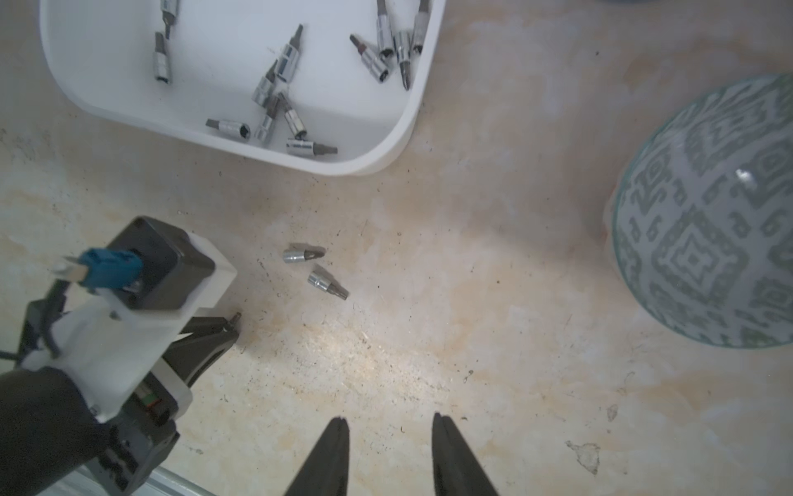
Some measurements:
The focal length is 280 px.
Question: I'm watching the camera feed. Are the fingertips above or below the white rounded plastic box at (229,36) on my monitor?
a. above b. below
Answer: b.

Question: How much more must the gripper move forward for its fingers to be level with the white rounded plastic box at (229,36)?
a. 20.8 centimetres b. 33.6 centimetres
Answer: a.

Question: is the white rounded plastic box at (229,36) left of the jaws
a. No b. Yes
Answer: b.

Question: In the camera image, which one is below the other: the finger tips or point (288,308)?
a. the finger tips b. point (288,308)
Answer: a.

